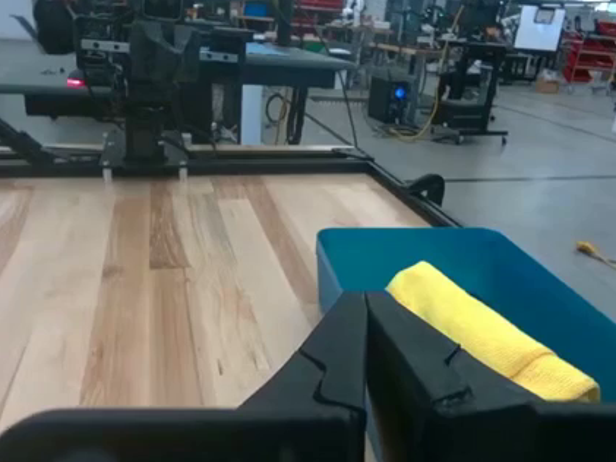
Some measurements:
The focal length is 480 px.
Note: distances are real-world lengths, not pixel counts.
distance between the spot at 312,233 and the spot at 256,70:
64.7 centimetres
lens-to-spot at 256,70 distance:
110.7 centimetres
real distance the spot at 416,408 to the spot at 430,88:
533.3 centimetres
